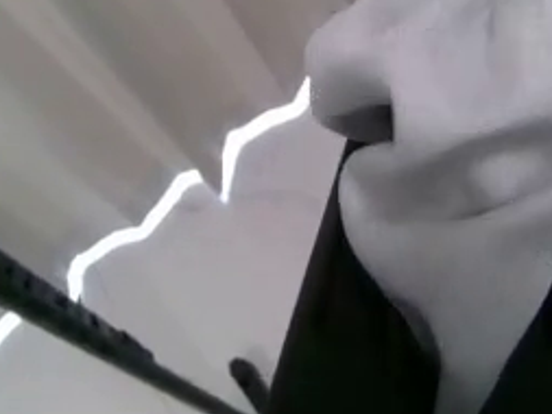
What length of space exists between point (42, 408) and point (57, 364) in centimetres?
8.1

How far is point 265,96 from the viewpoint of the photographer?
150.2cm

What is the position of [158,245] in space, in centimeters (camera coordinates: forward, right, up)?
(149.5, -23.3, -7.5)

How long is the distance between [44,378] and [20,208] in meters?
0.333

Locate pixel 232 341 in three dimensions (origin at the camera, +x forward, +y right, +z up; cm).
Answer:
(132.6, -7.3, -24.0)

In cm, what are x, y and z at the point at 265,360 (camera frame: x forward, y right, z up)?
(127.8, -1.3, -26.7)

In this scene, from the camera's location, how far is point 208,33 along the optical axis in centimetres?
133.4

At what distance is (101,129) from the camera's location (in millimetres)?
1363

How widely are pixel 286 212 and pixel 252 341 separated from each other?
0.854 feet

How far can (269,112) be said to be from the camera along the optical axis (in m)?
1.532

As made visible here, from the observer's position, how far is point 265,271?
1.371 metres

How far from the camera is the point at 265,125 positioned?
1.537 metres

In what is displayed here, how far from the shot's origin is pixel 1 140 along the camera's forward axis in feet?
4.173

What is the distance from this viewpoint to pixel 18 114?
1.256 m

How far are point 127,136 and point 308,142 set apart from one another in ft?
1.185

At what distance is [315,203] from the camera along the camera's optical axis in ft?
4.534
